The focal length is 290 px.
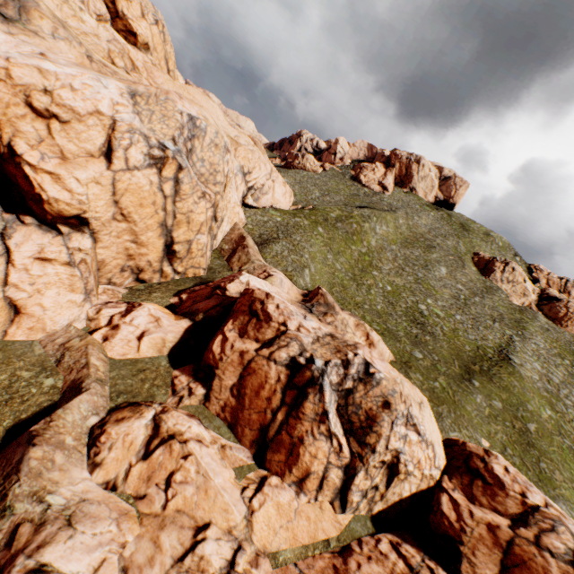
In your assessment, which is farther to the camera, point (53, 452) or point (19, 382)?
point (19, 382)

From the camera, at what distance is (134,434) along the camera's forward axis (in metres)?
14.0

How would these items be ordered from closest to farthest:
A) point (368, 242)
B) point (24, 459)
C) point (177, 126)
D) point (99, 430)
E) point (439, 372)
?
point (24, 459)
point (99, 430)
point (177, 126)
point (439, 372)
point (368, 242)

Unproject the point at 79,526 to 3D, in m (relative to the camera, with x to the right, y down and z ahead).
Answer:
(-7.78, 8.99, 10.75)

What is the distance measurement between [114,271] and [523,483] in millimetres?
31412

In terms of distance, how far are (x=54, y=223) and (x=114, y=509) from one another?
56.6ft

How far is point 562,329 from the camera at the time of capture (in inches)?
2124

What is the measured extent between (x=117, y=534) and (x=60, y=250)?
1661 cm

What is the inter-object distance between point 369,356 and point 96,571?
1646 centimetres

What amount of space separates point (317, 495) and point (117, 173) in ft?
77.6

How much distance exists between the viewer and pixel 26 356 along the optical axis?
16578mm

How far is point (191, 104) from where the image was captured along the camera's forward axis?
2636 cm

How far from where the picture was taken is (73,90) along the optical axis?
17.2 metres

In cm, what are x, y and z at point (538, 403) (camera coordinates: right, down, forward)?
(2841, 1311, 3241)

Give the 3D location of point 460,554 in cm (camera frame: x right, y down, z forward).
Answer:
(842, 1299, 1392)

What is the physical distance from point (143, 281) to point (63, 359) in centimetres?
1039

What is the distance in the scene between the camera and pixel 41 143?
17.1m

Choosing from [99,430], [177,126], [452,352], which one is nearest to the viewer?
[99,430]

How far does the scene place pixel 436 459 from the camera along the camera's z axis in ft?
58.2

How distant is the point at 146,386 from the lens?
701 inches

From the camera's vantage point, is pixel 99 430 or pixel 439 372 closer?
pixel 99 430

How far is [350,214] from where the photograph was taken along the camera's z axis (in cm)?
5556

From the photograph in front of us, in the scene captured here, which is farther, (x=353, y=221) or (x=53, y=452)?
(x=353, y=221)
